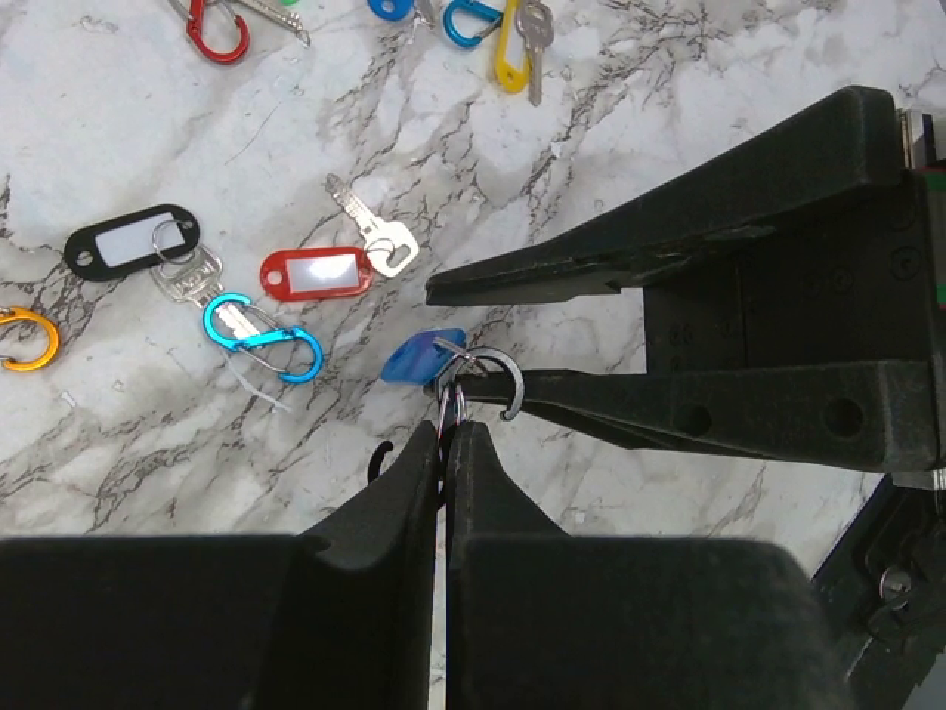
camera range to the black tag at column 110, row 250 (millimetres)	223
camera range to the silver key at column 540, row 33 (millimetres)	302
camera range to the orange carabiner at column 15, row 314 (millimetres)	209
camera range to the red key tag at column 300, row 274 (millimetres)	250
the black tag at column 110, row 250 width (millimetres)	22
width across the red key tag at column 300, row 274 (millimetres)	22
